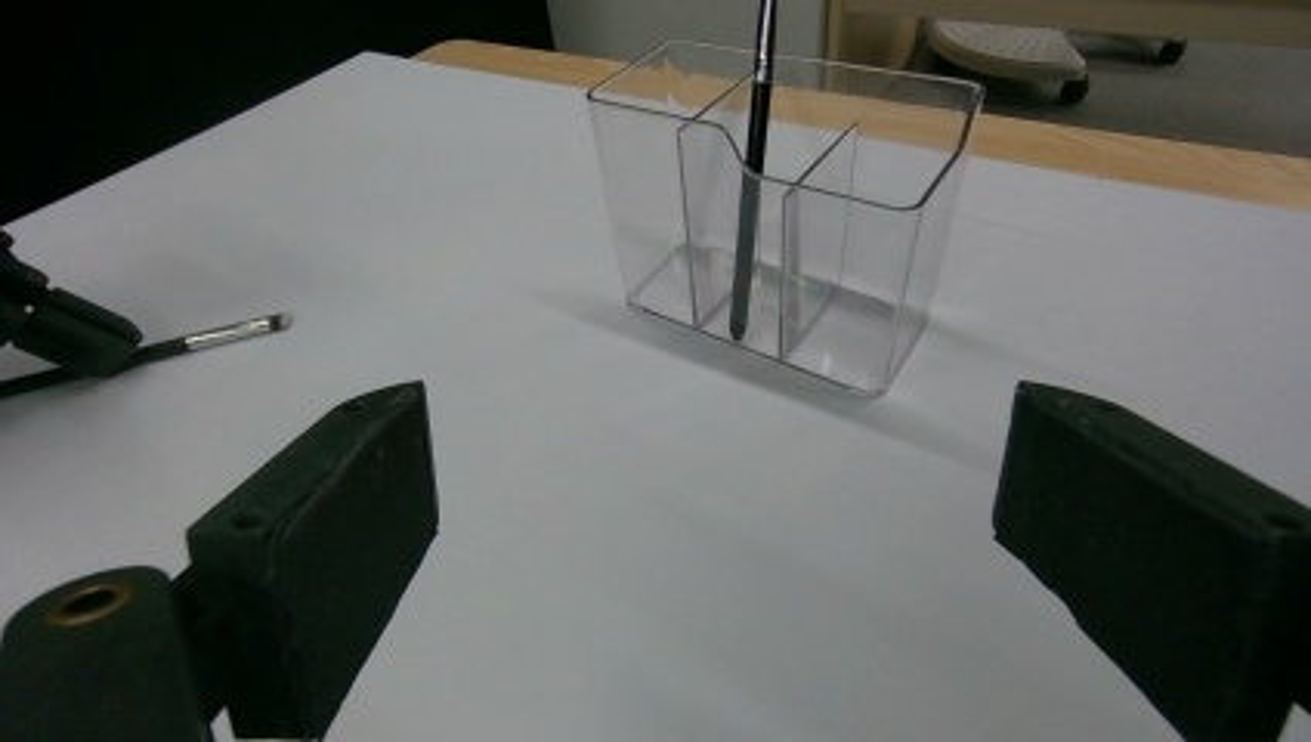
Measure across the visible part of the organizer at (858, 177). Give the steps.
Physical size ≈ 11.0 cm
Edge pixels: (726, 337), (793, 61)
Size in the image = √((793 - 726)² + (337 - 61)²) = 284 px
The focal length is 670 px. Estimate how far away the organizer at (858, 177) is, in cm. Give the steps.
Distance = focal length · physical size / size in the image = 670 · 11.0 / 284 = 26.0 cm
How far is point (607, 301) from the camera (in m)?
0.32
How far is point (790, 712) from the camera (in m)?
0.18
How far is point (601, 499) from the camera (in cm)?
24.3
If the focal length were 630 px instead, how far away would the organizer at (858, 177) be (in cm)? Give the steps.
Distance = focal length · physical size / size in the image = 630 · 11.0 / 284 = 24.4 cm
